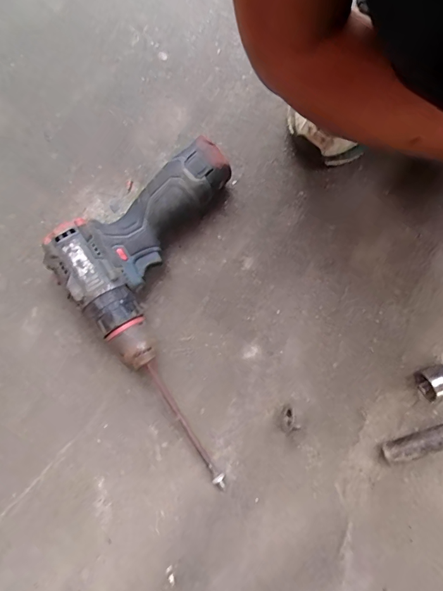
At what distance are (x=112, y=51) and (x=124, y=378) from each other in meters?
0.362

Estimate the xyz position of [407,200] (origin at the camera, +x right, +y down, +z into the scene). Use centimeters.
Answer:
(19.9, -10.1, 43.1)

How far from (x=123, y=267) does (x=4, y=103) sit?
0.240 meters

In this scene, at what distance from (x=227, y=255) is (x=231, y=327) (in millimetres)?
76

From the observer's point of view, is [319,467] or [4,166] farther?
[4,166]

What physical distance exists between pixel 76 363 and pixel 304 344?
22.9 cm

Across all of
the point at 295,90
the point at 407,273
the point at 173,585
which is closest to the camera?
the point at 295,90

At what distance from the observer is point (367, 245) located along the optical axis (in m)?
0.422

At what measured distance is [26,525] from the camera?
0.369 metres

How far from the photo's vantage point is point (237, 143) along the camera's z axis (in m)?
0.443

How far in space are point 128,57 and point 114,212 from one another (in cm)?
18.1

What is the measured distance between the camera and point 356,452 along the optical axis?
0.385m

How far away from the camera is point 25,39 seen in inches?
18.06

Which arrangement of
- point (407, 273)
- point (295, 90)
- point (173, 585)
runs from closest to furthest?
point (295, 90), point (173, 585), point (407, 273)

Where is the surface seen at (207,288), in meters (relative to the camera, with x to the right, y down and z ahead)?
(-0.015, -0.008, 0.418)

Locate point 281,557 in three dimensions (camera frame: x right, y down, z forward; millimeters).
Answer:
(54, 238, 365)

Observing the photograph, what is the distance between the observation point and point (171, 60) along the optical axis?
45.4 cm

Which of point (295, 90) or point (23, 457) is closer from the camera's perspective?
point (295, 90)

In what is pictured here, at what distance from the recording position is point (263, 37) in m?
0.272

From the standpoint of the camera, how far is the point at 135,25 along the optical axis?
17.97 inches

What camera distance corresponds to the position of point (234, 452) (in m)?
0.386

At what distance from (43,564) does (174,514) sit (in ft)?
0.405

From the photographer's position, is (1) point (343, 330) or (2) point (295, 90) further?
(1) point (343, 330)
